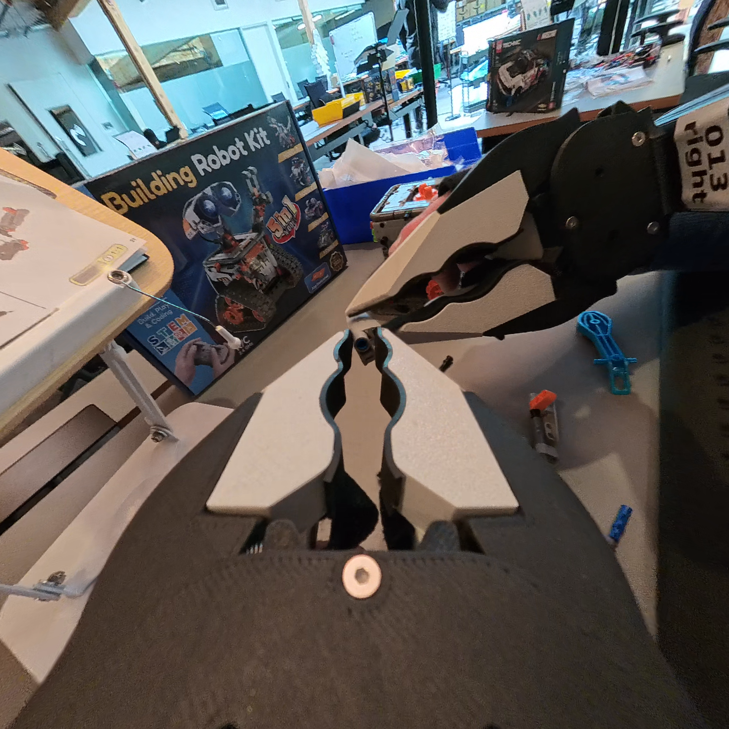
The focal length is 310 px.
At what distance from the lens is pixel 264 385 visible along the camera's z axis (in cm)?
36.5

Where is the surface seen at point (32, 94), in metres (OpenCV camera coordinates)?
(-4.913, -3.998, 4.526)

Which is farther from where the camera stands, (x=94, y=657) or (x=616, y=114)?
(x=616, y=114)

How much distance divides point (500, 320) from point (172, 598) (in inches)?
6.30

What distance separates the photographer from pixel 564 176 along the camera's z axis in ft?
0.45

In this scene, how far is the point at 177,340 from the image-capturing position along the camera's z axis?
0.35 m

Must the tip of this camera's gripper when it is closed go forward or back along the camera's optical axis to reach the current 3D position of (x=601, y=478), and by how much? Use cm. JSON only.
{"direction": "forward", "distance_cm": 5.3}

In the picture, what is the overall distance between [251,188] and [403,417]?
39.1 centimetres

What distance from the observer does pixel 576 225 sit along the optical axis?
144mm

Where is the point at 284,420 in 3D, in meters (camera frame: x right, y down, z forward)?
(-0.022, 0.015, 0.084)

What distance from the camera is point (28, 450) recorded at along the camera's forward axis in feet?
1.32

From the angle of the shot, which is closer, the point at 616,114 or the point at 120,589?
the point at 120,589

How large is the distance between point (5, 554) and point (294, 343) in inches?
13.63

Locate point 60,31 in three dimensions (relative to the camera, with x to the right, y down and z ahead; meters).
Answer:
(-4.584, -5.013, 4.607)

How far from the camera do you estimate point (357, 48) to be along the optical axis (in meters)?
4.59

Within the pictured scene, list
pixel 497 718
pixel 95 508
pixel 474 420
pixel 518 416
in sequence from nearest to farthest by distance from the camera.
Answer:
pixel 497 718 → pixel 474 420 → pixel 518 416 → pixel 95 508

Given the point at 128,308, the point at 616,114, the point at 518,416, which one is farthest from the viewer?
the point at 518,416

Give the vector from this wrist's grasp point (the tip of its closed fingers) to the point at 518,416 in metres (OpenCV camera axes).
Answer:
(0.127, 0.058, 0.101)

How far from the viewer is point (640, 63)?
1.37 m

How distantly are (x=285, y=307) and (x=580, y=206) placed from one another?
374 millimetres

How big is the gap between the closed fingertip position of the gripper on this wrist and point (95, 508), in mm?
336

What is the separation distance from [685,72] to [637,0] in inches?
161.29

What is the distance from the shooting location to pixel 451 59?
433.2 cm

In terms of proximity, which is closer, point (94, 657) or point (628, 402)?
point (94, 657)

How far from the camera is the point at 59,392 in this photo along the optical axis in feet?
6.25

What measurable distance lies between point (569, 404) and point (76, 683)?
0.29 m

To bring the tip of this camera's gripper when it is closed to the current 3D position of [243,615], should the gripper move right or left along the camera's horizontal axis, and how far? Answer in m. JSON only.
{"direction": "left", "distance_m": 0.018}
